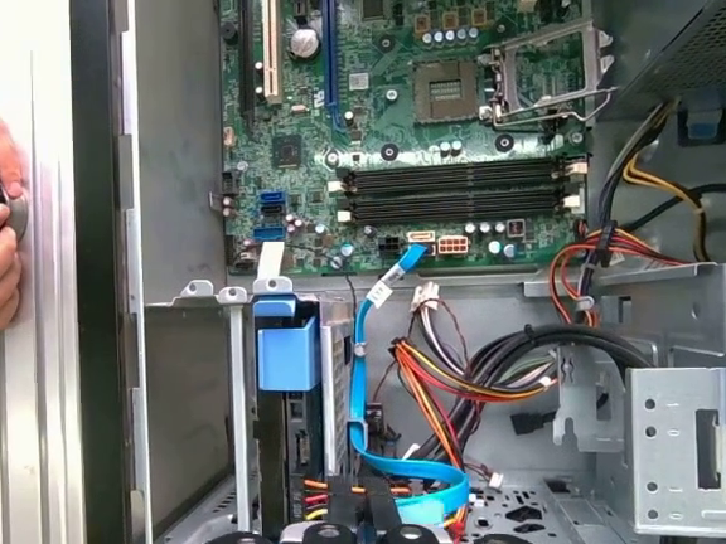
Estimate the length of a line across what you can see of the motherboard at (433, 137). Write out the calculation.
Physical span ≈ 24.2 cm
Opposite edges: (223, 137), (586, 137)
Apparent span = 586 − 223 = 363 px
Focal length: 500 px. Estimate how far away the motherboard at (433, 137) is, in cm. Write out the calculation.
Depth = focal length × physical span ÷ apparent span = 500 × 24.2 ÷ 363 = 33.3 cm
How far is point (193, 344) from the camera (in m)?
0.312
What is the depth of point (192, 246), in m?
0.317
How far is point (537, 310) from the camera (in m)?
0.332
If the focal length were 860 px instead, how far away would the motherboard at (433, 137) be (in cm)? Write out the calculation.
Depth = focal length × physical span ÷ apparent span = 860 × 24.2 ÷ 363 = 57.3 cm
